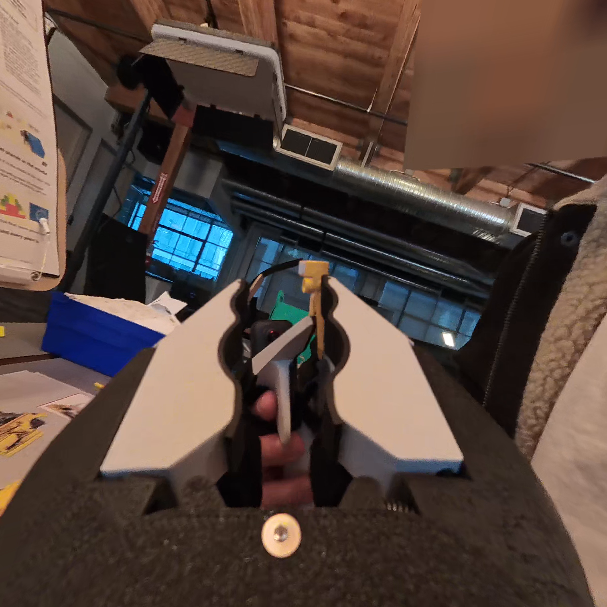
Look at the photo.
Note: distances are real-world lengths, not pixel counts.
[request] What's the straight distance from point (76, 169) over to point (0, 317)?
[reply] 2874 mm
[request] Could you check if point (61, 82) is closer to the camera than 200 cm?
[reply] no
